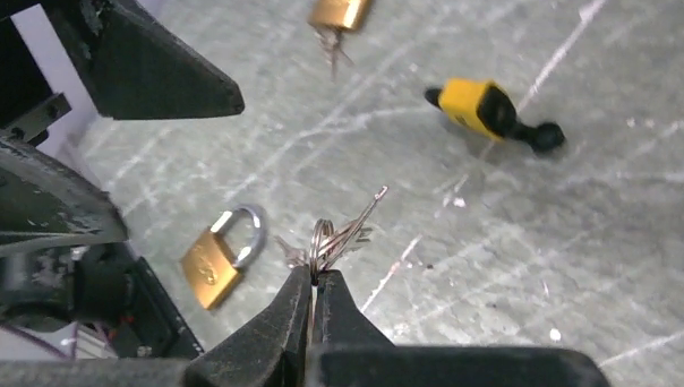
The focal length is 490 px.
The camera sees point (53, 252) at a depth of 439 millimeters.
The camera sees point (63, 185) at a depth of 134 millimeters.
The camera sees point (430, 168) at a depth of 388 millimeters.
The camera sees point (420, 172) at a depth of 391 millimeters.
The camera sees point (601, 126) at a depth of 329 millimeters.
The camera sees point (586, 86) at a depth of 342 millimeters.
